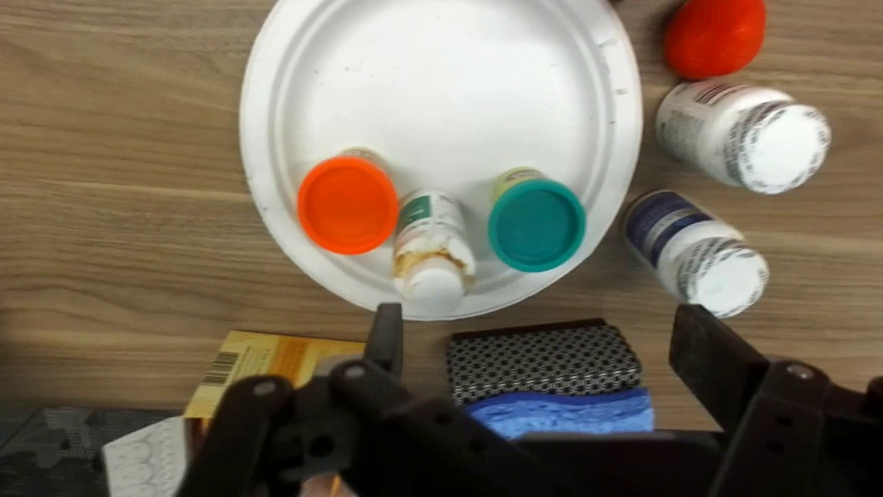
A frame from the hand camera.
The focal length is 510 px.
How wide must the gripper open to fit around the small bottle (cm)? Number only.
3.9
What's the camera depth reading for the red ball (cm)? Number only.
24.0
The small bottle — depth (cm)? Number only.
24.1
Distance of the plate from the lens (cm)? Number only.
28.3
